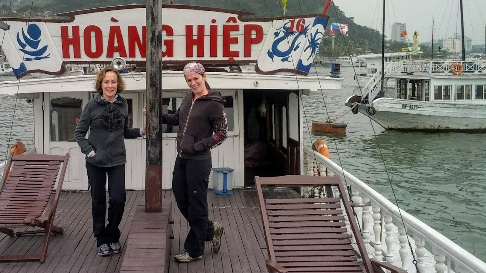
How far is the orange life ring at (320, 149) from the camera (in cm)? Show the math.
Edges: (312, 146), (330, 157)
Physical span ≈ 30.6 cm
Apparent span = √((330 - 312)² + (157 - 146)²) = 21 px
Focal length ≈ 470 px
Depth = focal length · physical span / apparent span = 470 · 30.6 / 21 = 684.9 cm
